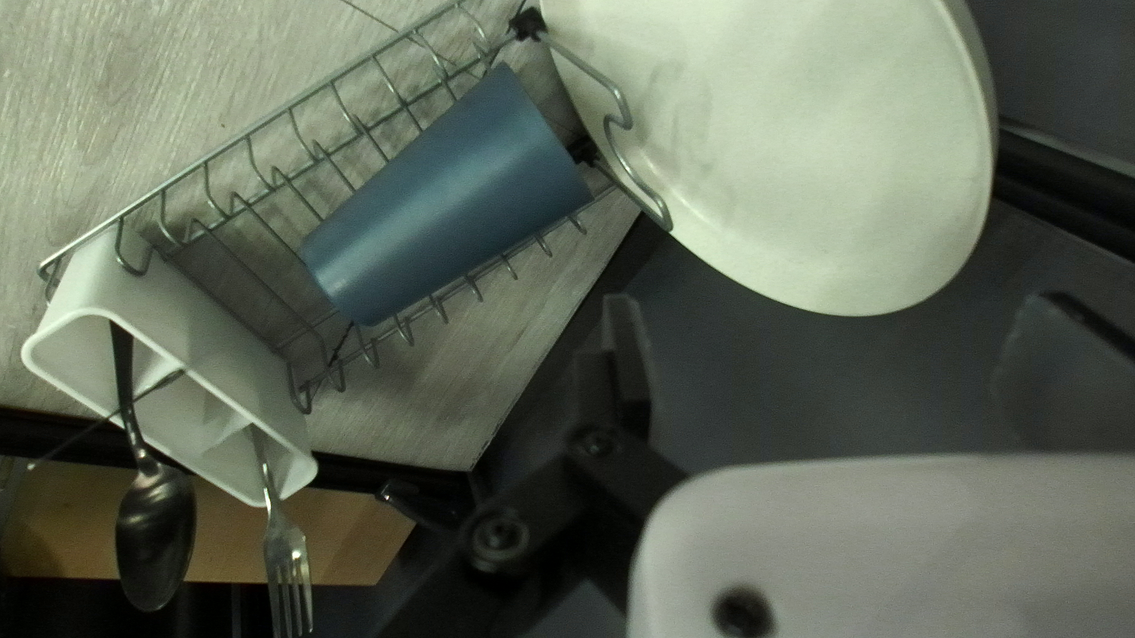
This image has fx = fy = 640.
**Question:** Assuming x increases rightward, does the round white plate seen at (x=810, y=140) have a larger x-coordinate than the image's centre pixel?
**Answer:** yes

**Question:** If air were blown at the rack seen at (x=333, y=136) from the outside inward toward the photo's middle, which way would the rack seen at (x=333, y=136) be pushed, right or left?
**Answer:** right

